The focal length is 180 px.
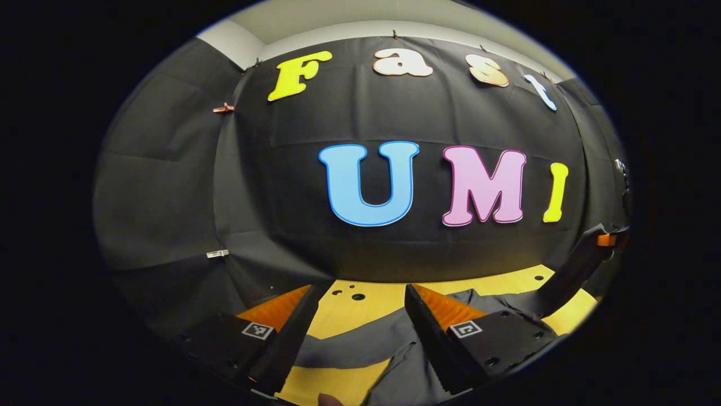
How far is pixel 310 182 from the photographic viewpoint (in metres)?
0.626

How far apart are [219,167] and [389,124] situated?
704mm

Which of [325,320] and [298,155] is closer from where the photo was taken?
[325,320]

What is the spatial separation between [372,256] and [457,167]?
19.35 inches

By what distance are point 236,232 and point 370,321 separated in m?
0.644

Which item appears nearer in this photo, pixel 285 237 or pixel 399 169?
pixel 399 169

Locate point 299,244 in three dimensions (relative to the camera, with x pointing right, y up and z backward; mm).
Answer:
(-244, -175, -699)

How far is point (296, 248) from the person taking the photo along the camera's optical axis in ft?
2.328

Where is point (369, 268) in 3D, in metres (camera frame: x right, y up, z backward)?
(0.044, -0.292, -0.717)

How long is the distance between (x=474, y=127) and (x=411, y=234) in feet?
1.651

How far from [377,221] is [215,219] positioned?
25.70 inches

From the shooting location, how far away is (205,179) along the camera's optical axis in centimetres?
51.9

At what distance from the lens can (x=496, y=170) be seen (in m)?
0.492

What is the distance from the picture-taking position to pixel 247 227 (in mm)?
653

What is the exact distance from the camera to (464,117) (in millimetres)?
488

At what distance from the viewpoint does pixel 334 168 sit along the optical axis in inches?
23.61

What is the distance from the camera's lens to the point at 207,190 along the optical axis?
0.529 metres

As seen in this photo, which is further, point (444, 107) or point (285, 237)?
point (285, 237)

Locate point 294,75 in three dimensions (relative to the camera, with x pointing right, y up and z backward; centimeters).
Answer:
(-28.0, 64.1, -54.1)

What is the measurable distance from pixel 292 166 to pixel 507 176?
0.804 metres

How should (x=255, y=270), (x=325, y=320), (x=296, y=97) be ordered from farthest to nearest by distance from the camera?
1. (x=255, y=270)
2. (x=296, y=97)
3. (x=325, y=320)

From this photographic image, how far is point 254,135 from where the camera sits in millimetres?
620

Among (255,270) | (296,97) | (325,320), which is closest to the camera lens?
(325,320)
